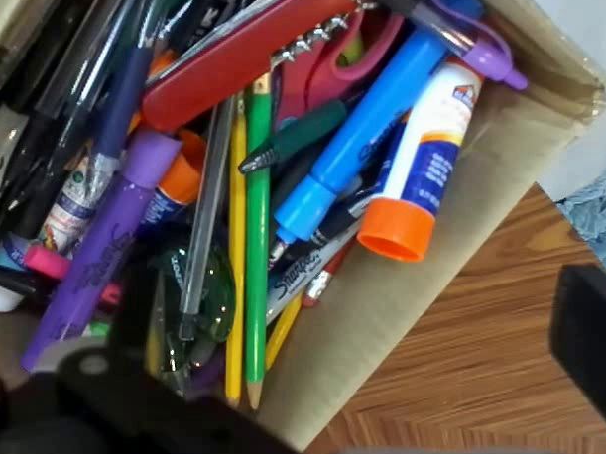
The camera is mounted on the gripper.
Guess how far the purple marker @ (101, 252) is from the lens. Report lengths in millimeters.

272 mm

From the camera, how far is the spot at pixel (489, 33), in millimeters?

280 mm

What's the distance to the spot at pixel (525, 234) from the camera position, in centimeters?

46.2 cm

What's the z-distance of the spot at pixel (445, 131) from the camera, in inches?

11.4 in

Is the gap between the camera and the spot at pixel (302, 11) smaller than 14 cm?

no

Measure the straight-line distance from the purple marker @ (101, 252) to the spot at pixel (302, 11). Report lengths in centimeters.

11.6 cm

